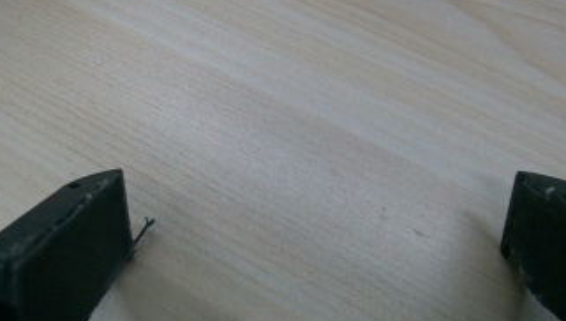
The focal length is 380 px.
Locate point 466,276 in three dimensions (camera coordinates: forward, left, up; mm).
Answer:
(95, -46, -29)

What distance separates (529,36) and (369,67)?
5.8 cm

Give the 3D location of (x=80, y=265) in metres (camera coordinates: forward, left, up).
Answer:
(0.066, 0.035, -0.018)

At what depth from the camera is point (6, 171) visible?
10.8 centimetres

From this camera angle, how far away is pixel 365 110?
11.7 cm

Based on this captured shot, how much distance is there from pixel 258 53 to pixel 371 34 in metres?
0.039

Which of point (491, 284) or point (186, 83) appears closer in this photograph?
point (491, 284)

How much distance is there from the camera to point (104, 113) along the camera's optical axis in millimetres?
117

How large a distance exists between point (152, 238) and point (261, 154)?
0.122 ft

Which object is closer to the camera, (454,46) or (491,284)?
(491,284)

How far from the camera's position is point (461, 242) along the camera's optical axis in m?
0.099

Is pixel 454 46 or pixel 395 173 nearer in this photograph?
pixel 395 173

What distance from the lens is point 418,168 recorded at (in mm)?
108

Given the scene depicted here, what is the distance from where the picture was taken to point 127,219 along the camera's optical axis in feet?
0.270

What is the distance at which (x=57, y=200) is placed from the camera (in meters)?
0.067

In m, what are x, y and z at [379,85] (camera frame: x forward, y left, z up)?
(0.121, -0.031, 0.024)

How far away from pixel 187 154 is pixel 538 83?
0.111 metres

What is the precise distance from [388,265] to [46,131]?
10.5 centimetres

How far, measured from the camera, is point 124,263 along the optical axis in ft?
0.291

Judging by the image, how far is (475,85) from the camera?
121 mm

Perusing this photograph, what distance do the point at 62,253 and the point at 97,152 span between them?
0.185ft
